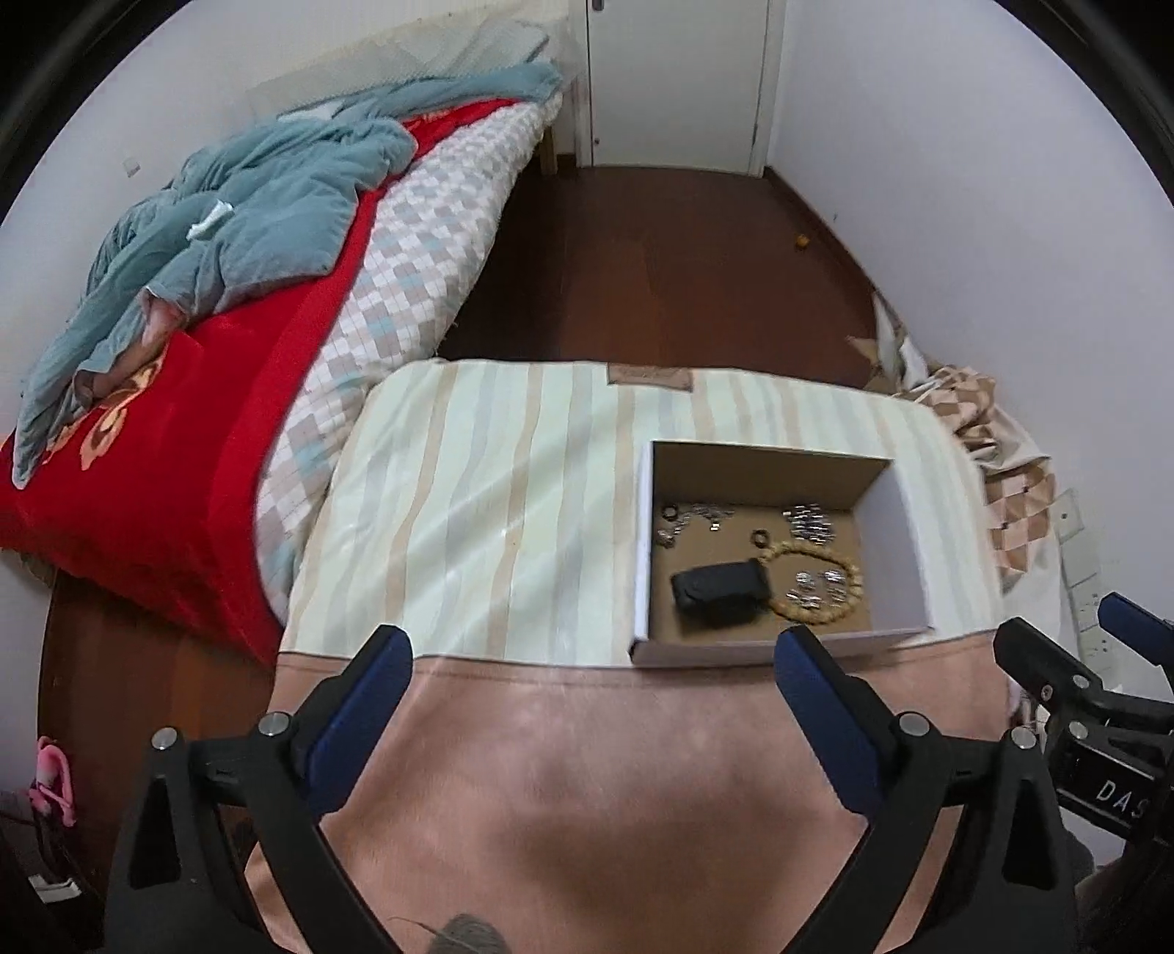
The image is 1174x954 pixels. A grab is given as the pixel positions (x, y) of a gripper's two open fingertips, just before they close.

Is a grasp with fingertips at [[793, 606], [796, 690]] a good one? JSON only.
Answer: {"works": true}

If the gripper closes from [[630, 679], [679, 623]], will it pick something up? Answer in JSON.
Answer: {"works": true}

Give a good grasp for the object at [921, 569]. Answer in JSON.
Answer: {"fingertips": [[786, 628], [788, 669]]}

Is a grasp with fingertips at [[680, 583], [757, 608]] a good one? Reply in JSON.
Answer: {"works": false, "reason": "too_narrow"}

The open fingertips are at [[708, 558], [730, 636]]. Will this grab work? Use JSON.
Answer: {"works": true}

